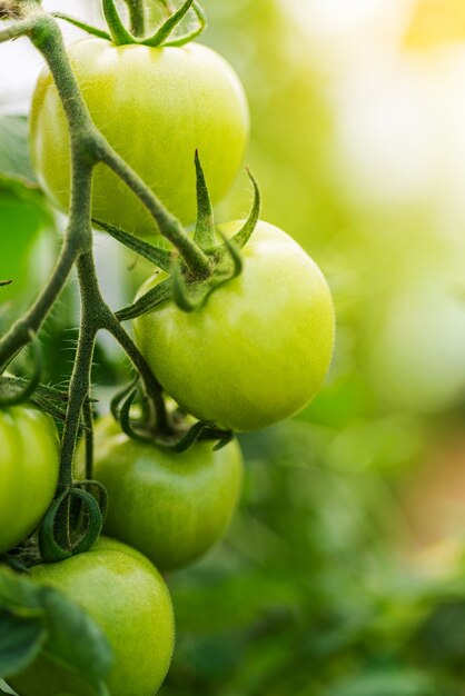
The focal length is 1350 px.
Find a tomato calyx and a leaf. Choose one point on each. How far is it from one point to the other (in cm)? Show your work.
Tomato calyx: at (177, 265), depth ≈ 38.7 cm
Leaf: at (75, 638), depth ≈ 35.7 cm
Difference across the image ≈ 10.4 cm
Depth difference = 38.7 - 35.7 = 3.0 cm
Total distance = √(difference across the image² + depth difference²) = √(10.4² + 3.0²) = 10.8 cm
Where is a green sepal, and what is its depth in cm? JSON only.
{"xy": [204, 211], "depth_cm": 40.0}
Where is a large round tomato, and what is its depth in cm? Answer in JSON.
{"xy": [147, 127], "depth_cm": 42.0}
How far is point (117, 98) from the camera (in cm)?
41.7
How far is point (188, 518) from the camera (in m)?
0.454
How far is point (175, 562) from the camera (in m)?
0.460
